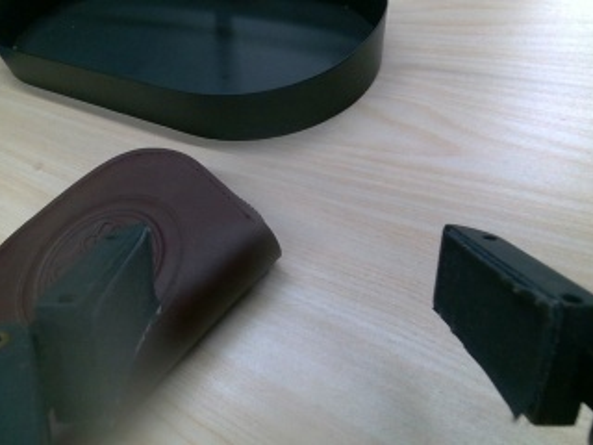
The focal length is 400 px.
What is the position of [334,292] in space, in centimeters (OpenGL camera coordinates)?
(1.4, -2.7, -15.9)

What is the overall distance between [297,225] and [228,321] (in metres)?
0.05

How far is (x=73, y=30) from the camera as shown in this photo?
304 mm

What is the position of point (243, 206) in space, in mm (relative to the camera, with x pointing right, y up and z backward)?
(-20, 6, -153)

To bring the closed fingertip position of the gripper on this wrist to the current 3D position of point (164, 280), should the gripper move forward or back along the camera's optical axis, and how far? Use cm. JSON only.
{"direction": "forward", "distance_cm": 2.2}

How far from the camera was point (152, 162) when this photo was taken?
169mm

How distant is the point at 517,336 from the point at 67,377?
0.253 ft

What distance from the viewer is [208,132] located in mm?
210

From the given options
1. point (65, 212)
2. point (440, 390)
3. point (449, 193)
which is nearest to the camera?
point (440, 390)

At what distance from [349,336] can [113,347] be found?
3.78 inches

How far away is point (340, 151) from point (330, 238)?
0.170 ft

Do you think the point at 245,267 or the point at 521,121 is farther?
the point at 521,121

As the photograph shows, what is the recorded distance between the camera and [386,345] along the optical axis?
14.6 centimetres

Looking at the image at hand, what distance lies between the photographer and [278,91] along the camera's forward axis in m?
0.19

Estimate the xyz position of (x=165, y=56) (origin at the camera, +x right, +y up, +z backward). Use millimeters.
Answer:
(-89, 113, -266)

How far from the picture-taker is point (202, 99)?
19.2 centimetres

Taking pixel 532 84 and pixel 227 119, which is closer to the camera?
pixel 227 119

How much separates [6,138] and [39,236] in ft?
0.41

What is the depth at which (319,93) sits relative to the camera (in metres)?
0.20

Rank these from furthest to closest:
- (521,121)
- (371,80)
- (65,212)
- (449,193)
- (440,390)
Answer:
1. (371,80)
2. (521,121)
3. (449,193)
4. (65,212)
5. (440,390)

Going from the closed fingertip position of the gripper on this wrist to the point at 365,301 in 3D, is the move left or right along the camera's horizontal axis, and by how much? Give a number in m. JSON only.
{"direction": "right", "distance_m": 0.028}

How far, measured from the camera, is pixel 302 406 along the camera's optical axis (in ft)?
0.44

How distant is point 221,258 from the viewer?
142 millimetres

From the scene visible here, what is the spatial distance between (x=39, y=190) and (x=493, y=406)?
0.732 ft

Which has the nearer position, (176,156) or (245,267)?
(245,267)

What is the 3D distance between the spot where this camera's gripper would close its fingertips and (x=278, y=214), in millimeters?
71

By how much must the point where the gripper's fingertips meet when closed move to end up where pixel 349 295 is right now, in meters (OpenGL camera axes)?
(0.022, -0.022, -0.045)
